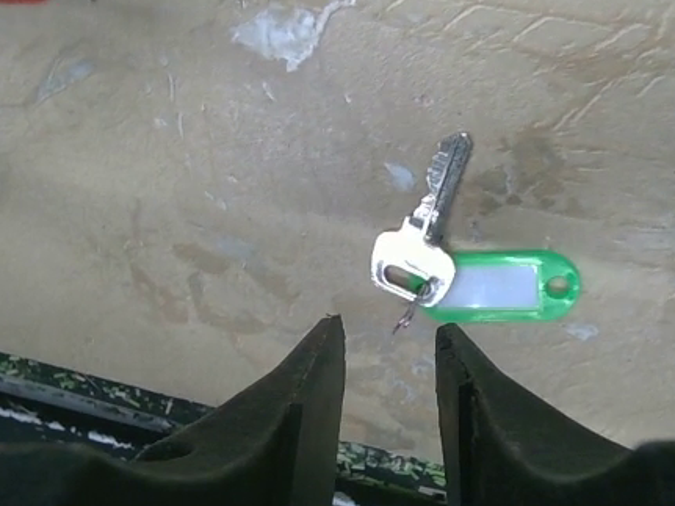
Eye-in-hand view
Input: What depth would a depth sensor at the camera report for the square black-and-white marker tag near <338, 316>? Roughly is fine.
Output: Not in view.
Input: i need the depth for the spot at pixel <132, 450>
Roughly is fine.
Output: 26 cm.
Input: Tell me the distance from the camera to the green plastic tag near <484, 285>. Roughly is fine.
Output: 18 cm.
